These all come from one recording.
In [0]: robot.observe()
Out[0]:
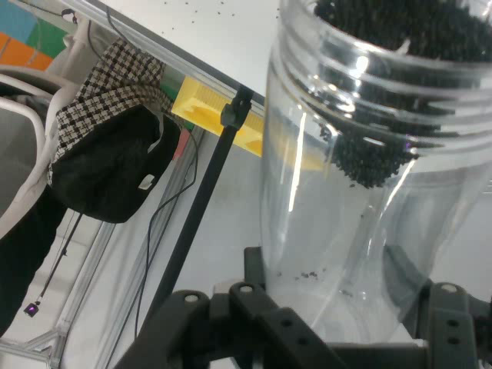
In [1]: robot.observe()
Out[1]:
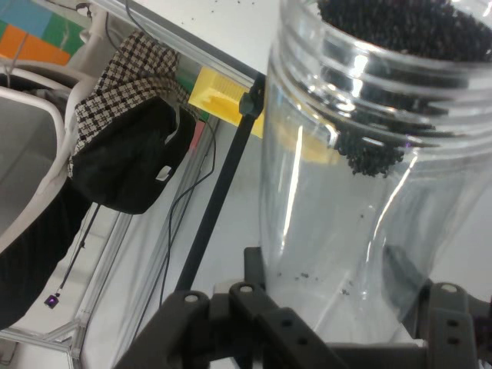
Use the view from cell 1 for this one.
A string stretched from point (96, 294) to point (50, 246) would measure 2.05 metres.
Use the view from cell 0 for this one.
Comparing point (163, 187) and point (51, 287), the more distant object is point (51, 287).
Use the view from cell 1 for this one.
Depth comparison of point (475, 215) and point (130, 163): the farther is point (130, 163).
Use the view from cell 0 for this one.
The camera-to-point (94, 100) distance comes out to 1.19 metres.
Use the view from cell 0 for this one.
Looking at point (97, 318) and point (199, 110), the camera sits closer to point (199, 110).
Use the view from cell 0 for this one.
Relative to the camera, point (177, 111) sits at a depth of 0.94 metres.
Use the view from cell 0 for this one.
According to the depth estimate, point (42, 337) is 3.14 metres from the camera.
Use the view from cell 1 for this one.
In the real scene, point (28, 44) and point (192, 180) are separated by 1.01 metres, point to point.
